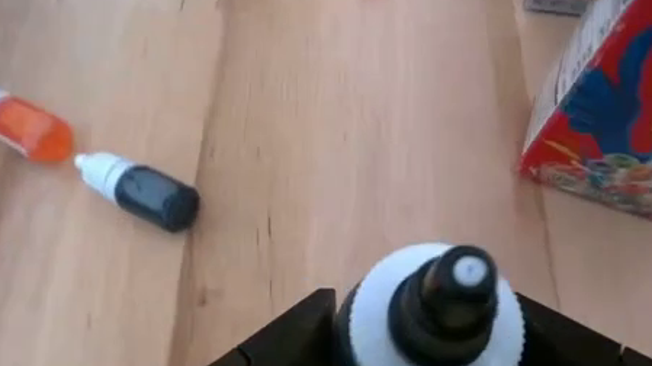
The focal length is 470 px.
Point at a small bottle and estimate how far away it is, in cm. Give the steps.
Location: (29, 128)
Endpoints: (5, 141), (25, 100)
Span in pixels = √((25 - 5)² + (141 - 100)²) = 46 px
Physical span ≈ 1.7 cm
Depth = focal length · physical span / span in pixels = 470 · 1.7 / 46 = 17.4 cm
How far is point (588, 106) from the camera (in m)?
0.137
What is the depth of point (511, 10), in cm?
22.2
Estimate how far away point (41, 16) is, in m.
0.214
